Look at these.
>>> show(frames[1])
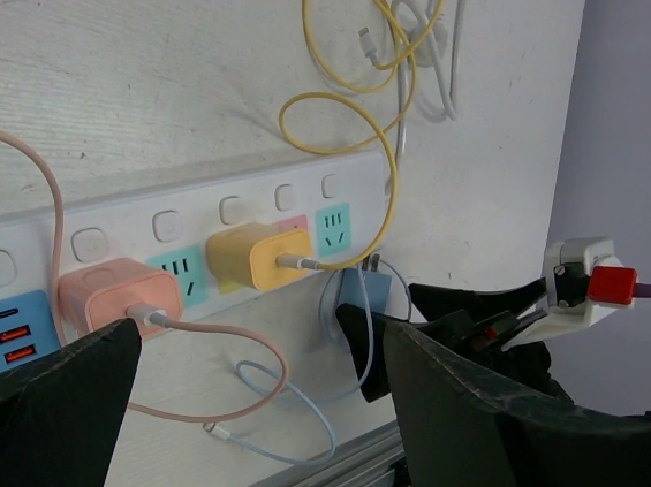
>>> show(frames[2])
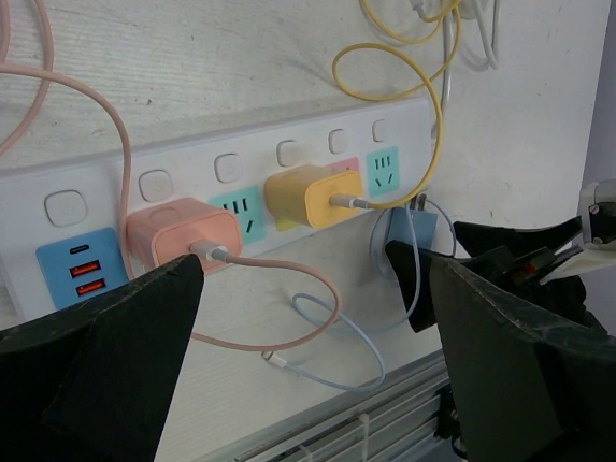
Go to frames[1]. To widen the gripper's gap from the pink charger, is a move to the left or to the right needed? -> right
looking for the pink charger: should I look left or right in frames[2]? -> left
